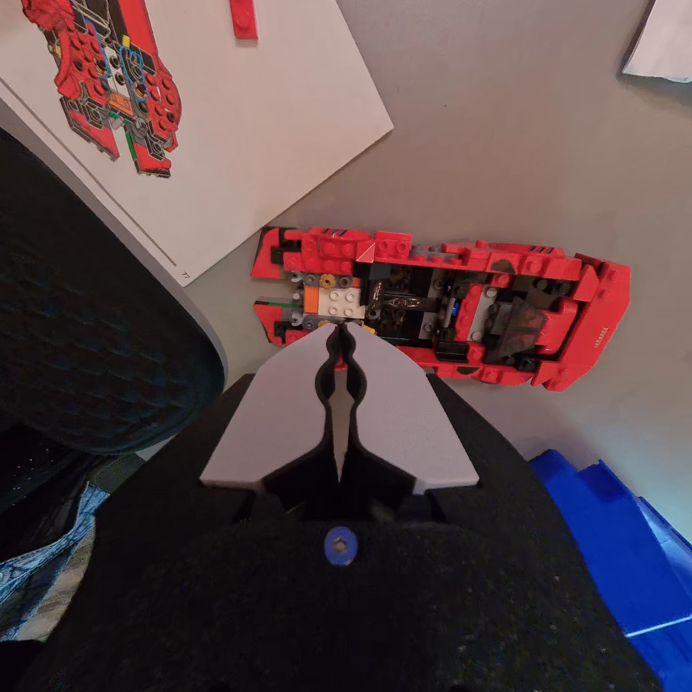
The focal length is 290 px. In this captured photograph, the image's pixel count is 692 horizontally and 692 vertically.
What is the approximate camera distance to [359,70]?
11.4 cm

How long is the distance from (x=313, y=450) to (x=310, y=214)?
11.2 cm

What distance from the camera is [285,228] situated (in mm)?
135

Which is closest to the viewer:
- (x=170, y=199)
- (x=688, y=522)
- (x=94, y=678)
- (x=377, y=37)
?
(x=94, y=678)

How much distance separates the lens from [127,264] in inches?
5.57

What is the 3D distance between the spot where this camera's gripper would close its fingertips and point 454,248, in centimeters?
6.2

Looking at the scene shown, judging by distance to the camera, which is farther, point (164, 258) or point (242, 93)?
point (164, 258)

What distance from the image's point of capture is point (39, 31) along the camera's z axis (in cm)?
10.6

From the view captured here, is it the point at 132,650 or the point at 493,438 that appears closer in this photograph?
the point at 132,650

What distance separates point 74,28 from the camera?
0.106 meters

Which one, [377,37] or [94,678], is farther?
[377,37]

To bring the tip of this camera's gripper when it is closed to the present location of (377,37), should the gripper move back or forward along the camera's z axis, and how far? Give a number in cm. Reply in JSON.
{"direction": "back", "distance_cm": 3.4}

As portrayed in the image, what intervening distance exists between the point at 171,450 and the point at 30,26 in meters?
0.162

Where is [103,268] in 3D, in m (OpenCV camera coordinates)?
(-0.113, -0.036, 0.135)

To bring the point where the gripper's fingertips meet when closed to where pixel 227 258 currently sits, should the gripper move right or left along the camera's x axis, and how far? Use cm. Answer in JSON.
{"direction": "left", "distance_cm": 5.8}

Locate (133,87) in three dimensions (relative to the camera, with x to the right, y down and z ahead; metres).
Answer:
(-0.084, -0.102, 0.114)

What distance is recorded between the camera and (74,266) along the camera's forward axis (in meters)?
0.132

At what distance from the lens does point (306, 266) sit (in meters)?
0.130

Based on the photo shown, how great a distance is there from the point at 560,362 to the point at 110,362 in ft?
0.755

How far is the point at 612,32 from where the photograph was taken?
11.1cm

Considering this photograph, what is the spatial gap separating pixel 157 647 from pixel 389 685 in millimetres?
31

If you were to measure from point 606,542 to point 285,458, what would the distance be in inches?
7.98

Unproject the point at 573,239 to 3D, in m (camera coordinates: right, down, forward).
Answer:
(0.116, -0.054, 0.147)

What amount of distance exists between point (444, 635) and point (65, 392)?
0.684 feet

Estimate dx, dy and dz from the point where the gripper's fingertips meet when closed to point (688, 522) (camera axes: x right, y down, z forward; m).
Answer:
(0.325, 0.176, 0.130)

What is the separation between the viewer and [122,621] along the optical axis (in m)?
0.042

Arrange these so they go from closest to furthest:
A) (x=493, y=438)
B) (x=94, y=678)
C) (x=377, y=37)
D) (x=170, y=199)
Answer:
1. (x=94, y=678)
2. (x=493, y=438)
3. (x=377, y=37)
4. (x=170, y=199)
